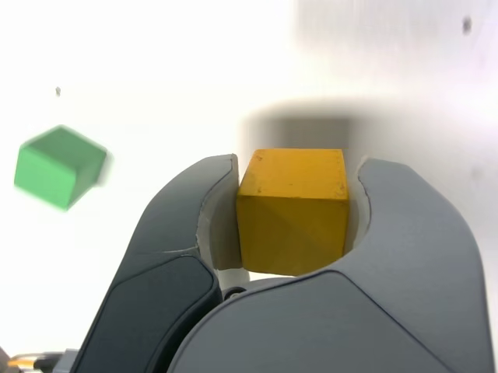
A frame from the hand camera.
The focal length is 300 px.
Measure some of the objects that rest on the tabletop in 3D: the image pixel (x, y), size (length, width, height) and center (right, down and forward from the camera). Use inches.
green cube: [59, 165]; [1.7, 1.4, 1.6]; [-5.3, -0.6, 8.8] in

